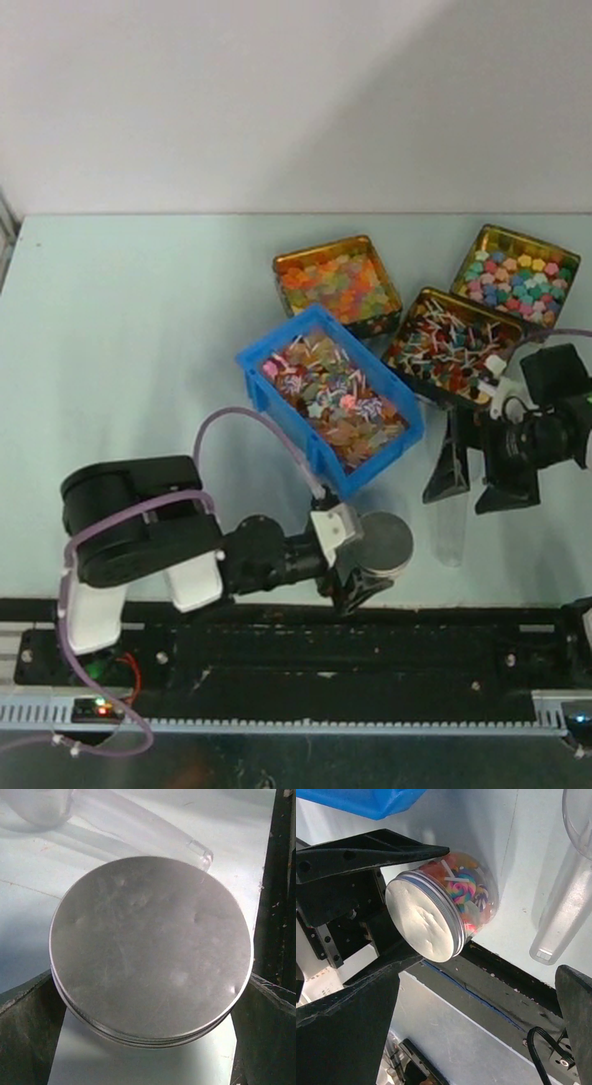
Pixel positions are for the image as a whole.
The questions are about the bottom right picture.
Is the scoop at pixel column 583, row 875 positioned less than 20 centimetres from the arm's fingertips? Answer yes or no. Yes
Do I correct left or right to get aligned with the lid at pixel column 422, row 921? The lid at pixel column 422, row 921? left.
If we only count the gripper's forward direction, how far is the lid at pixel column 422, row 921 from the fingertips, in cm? The lid at pixel column 422, row 921 is 7 centimetres ahead.
